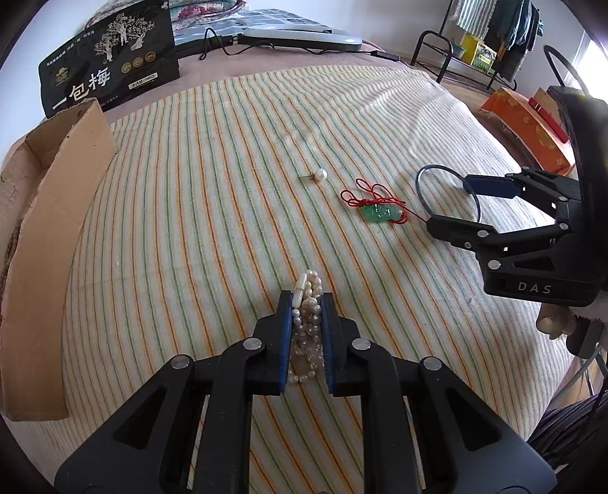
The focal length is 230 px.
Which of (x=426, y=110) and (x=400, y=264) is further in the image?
(x=426, y=110)

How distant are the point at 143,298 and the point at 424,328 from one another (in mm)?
165

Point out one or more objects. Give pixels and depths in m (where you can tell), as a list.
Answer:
- white pearl necklace [306, 323]
- open cardboard box [42, 236]
- red cord [363, 203]
- single pearl stud [320, 175]: 0.157 m
- black printed bag [110, 68]

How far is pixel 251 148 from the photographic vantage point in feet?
0.560

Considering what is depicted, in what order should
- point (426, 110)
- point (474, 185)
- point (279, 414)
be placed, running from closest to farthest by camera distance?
point (279, 414) → point (474, 185) → point (426, 110)

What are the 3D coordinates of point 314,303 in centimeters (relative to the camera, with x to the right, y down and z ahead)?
(0.5, 3.2, 11.4)

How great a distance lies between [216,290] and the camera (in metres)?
0.118

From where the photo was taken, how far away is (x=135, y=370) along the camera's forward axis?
8.8cm

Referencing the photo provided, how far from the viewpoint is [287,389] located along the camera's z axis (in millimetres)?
98

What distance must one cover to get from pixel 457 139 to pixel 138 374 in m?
0.368

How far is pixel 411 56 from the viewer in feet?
4.724

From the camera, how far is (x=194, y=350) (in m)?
0.101

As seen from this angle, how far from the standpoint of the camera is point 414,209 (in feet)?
0.529

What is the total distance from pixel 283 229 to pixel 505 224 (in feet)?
0.698

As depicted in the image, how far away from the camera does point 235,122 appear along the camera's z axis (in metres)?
0.186

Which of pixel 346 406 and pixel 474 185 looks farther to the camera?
pixel 474 185

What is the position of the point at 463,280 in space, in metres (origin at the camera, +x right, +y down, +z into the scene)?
(0.112, 0.029, 0.137)
